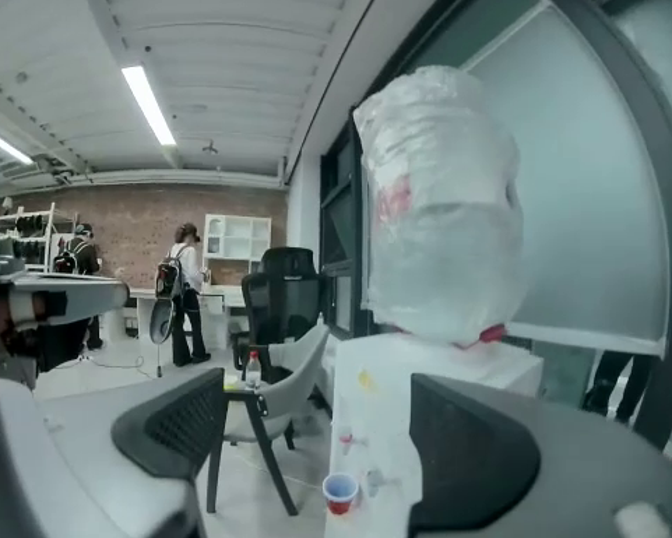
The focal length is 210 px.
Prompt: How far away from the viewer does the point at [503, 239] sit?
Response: Estimated at 250 mm.

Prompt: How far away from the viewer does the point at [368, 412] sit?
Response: Estimated at 303 mm.

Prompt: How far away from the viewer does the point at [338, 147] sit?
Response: Estimated at 2279 mm.

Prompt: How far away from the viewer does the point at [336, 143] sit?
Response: Estimated at 2246 mm.

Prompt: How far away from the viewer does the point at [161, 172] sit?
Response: Estimated at 2368 mm.

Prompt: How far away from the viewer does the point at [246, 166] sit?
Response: Estimated at 3114 mm.

